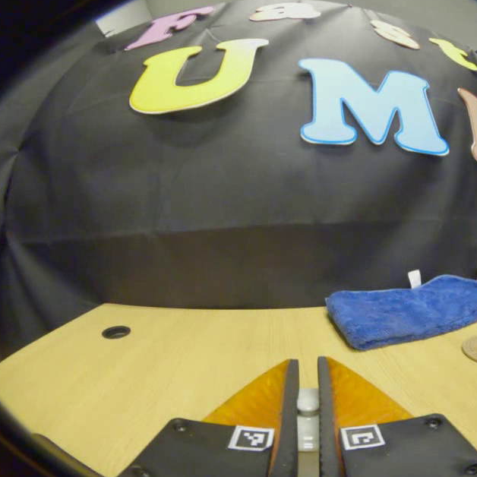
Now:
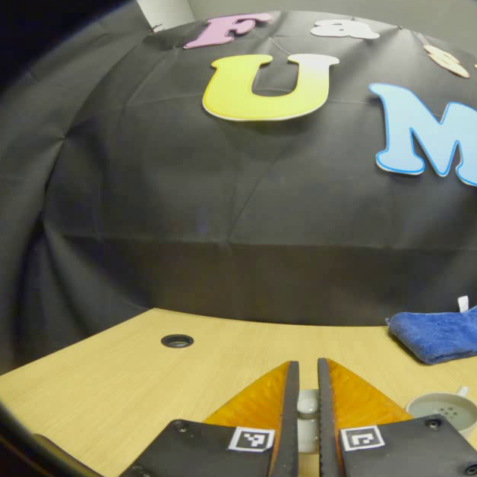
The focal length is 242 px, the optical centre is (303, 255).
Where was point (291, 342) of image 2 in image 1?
[223, 328]
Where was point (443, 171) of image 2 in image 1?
[378, 138]
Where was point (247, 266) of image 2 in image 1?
[177, 254]
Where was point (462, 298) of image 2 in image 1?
[413, 273]
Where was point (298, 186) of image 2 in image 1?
[218, 169]
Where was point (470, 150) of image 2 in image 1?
[412, 116]
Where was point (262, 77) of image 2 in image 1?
[188, 67]
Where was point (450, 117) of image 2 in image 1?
[389, 85]
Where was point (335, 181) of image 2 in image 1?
[256, 159]
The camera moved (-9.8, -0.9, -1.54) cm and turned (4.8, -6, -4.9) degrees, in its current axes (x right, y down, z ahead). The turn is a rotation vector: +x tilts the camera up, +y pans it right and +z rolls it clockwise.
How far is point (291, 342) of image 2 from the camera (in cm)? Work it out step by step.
In image 1: (223, 328)
Lens distortion: too large to triangulate
Depth by eye ≈ 42.5 cm
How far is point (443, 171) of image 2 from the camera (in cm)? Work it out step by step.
In image 1: (378, 138)
Lens distortion: too large to triangulate
Depth by eye ≈ 49.6 cm
